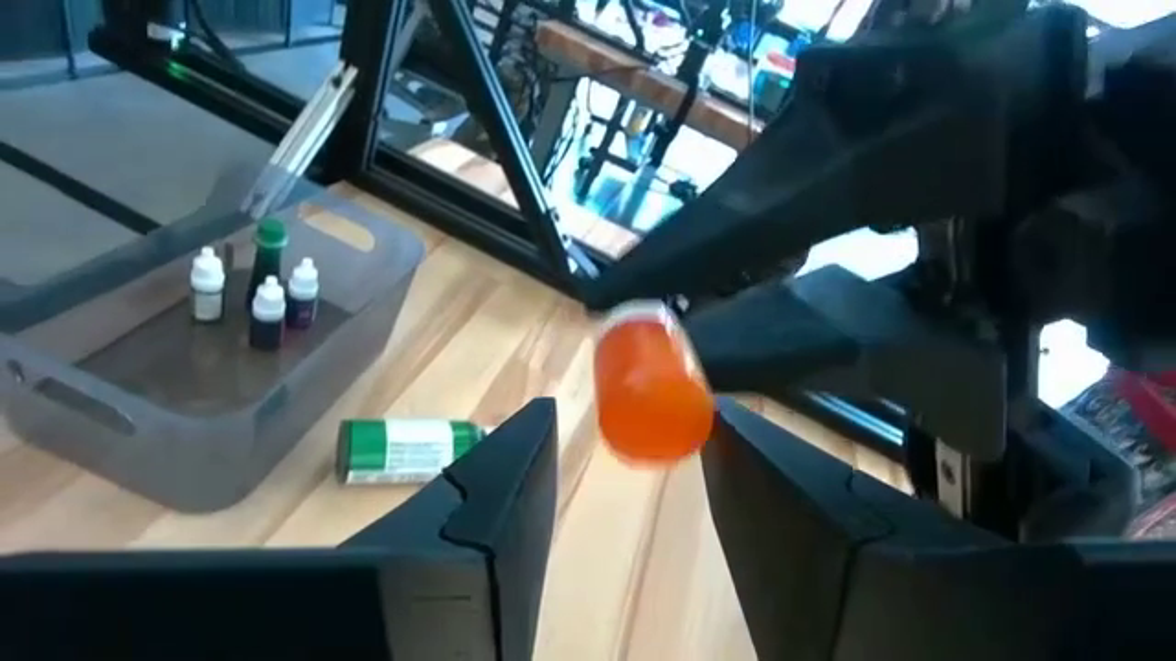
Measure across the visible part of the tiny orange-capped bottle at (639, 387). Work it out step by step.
Physical size ≈ 1.8 cm
Endpoints: (598, 405), (697, 362)
Apparent size = √((697 − 598)² + (405 − 362)²) = 108 px
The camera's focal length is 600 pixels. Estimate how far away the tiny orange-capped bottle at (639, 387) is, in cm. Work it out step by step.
Depth = focal length × physical size / apparent size = 600 × 1.8 / 108 = 10.0 cm
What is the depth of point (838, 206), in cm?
10.9
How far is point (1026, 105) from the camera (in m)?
0.100
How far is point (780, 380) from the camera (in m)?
0.125
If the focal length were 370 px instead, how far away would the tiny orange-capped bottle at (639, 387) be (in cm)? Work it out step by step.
Depth = focal length × physical size / apparent size = 370 × 1.8 / 108 = 6.2 cm
